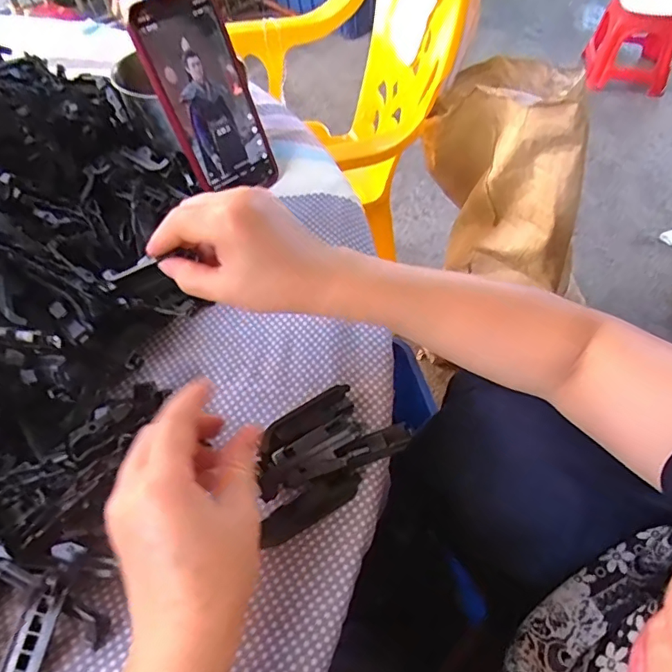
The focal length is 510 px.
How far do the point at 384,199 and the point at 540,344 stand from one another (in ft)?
2.544

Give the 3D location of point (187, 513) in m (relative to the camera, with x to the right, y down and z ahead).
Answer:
(-0.068, 0.082, 0.233)

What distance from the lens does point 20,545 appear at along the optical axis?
296 millimetres

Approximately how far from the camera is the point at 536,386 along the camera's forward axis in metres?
0.372

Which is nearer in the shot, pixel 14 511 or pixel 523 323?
pixel 14 511

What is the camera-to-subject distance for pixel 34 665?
0.264 m

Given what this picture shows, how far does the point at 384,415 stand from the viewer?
0.357m

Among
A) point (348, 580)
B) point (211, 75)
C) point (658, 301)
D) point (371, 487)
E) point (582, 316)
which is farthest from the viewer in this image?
point (658, 301)

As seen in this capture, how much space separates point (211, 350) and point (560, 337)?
10.18 inches

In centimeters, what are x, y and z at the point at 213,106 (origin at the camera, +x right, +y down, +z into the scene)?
(-10.1, -19.2, 45.0)

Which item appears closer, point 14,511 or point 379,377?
point 14,511

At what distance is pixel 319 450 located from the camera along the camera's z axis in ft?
1.017

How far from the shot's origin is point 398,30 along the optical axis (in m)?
0.911

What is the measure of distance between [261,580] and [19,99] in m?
0.447

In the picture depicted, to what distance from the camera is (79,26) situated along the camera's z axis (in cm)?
67.0

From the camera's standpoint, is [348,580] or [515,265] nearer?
[348,580]

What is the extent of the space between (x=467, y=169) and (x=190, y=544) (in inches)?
37.78

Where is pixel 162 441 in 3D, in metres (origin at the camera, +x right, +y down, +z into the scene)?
(-0.083, 0.051, 0.247)

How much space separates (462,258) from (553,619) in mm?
926

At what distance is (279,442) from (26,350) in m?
0.169

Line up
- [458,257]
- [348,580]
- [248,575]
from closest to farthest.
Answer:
[248,575], [348,580], [458,257]

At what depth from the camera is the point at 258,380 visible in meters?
0.378

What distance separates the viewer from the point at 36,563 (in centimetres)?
29.1
